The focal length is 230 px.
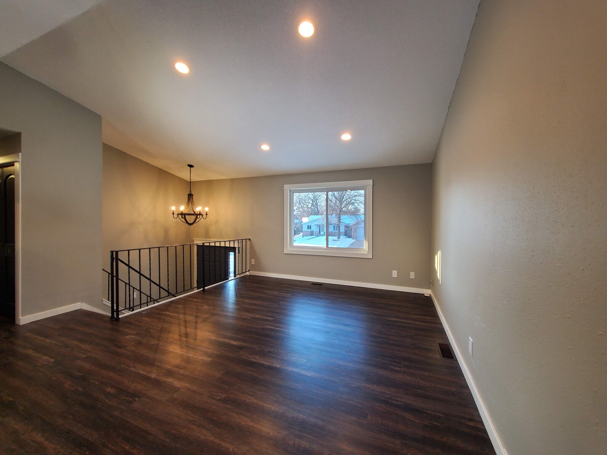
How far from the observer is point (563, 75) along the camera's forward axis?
747 millimetres

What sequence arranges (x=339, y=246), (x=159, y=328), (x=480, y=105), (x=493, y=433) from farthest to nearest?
(x=339, y=246) > (x=159, y=328) > (x=480, y=105) > (x=493, y=433)

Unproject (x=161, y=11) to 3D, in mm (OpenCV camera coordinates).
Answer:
(-1174, -1784, 1882)

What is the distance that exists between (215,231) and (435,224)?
16.0ft

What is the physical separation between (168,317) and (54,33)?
3256mm

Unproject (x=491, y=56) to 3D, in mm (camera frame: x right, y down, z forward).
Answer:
(1098, -1000, 1328)

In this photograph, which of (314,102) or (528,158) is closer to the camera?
(528,158)

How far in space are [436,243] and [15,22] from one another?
5.35 meters

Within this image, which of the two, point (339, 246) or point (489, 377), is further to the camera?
point (339, 246)

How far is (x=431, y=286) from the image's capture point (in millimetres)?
3918

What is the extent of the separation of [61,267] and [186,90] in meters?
2.94

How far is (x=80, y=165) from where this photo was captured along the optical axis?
330cm

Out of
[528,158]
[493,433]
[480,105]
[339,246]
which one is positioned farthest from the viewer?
[339,246]

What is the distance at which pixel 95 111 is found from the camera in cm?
344

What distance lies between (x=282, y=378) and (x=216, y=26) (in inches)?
116

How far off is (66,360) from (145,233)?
3732 millimetres

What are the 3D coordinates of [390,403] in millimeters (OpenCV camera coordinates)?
(597, 1209, 1562)

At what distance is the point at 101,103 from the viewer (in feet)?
10.6

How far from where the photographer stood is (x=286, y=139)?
3.53 metres

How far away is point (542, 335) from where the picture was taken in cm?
85

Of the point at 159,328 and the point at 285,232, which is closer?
the point at 159,328

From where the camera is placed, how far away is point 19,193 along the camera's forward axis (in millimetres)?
2730

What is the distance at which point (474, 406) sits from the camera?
154cm
